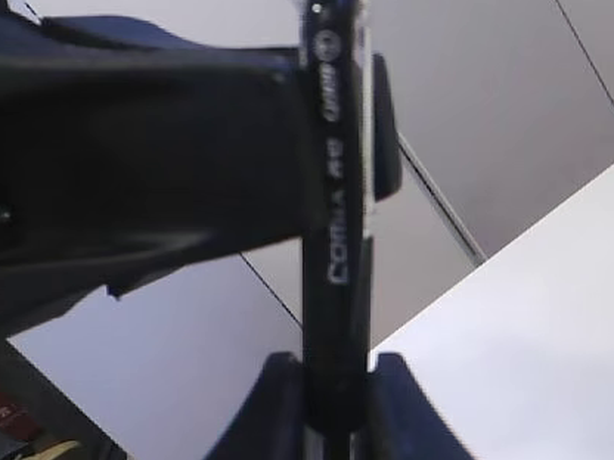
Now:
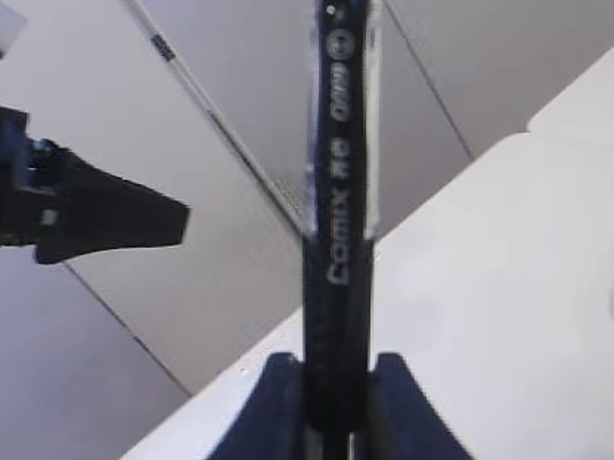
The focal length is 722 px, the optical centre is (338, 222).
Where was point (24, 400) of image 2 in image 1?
[187, 360]
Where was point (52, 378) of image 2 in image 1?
[212, 341]
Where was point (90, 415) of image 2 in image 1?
[245, 379]
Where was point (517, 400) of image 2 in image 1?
out of view
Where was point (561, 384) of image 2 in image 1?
out of view
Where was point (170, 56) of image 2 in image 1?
hidden
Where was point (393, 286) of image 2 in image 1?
[553, 271]
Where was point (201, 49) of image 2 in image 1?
hidden
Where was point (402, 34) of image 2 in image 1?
[565, 9]
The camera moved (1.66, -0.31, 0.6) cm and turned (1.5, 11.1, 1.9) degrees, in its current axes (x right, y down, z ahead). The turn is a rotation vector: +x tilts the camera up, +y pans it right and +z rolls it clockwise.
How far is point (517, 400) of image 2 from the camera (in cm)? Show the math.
Match in image 1: out of view, so can't triangulate
Estimated depth ≈ 55.7 cm
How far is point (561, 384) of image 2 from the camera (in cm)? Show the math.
Match in image 1: out of view, so can't triangulate
Estimated depth ≈ 54.7 cm
